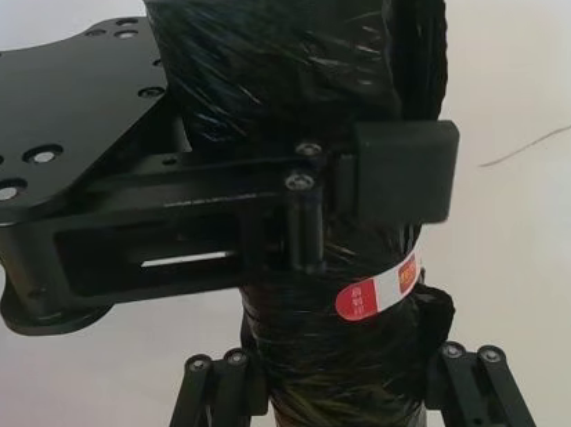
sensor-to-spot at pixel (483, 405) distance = 13 centimeters.
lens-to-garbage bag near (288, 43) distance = 10 centimeters.
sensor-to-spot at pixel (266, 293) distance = 13 centimeters.
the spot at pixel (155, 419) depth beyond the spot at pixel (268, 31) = 23 centimeters.
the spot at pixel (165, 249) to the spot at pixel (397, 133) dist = 5 centimeters.
